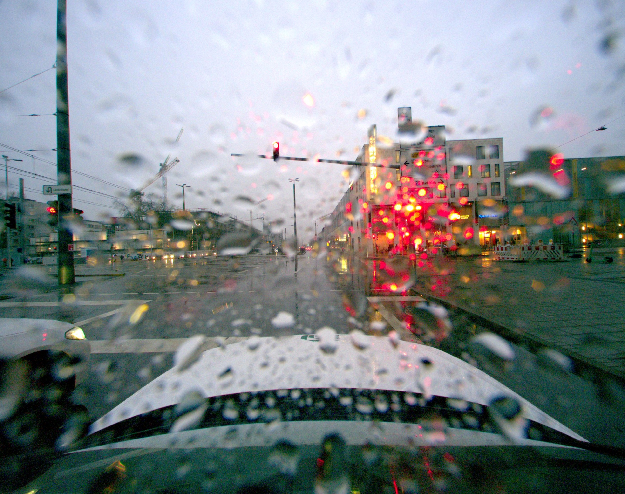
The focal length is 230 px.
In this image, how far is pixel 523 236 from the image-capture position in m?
15.2

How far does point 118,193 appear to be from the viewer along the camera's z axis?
36.9 feet

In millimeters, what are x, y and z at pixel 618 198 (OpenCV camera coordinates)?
(65651, -10123, 50962)

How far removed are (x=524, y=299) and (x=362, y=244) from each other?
45497 mm

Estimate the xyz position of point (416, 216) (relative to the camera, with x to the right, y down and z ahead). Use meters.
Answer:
(20.51, -5.84, 48.06)

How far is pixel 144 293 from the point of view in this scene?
7879 millimetres

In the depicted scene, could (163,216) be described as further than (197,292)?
Yes

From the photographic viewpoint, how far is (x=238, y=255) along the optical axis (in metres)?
28.1

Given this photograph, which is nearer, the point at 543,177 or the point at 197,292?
the point at 197,292

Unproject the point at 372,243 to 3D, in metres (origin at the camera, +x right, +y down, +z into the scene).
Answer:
(10.67, -0.30, 44.97)

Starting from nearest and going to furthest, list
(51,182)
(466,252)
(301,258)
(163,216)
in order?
1. (51,182)
2. (466,252)
3. (301,258)
4. (163,216)

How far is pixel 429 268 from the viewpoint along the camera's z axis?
13.9m

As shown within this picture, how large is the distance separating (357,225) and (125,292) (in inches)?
1951

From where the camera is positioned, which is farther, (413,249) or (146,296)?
(413,249)

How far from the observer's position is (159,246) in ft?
226

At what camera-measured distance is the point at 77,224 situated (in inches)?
416

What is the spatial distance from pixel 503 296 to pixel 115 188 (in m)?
15.7

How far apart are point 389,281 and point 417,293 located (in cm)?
260

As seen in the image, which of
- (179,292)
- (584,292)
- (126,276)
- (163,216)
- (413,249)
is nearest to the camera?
(584,292)

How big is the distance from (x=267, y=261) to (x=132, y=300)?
107 feet

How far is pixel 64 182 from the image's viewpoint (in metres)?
10.0

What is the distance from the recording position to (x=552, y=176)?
155 ft

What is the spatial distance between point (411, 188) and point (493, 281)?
4849 mm
